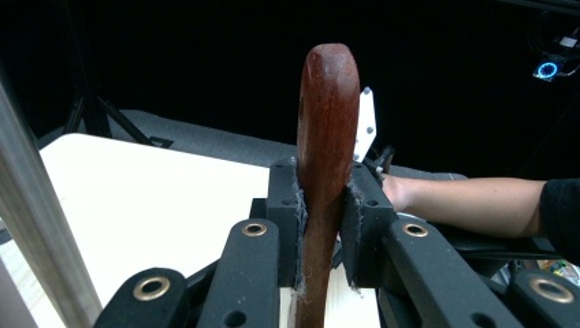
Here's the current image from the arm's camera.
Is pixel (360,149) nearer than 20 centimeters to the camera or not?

no

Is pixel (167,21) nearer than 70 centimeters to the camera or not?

no

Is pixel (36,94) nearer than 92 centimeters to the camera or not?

no

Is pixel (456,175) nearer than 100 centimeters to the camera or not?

no

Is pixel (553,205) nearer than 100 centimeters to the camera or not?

yes

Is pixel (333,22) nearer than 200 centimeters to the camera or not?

yes

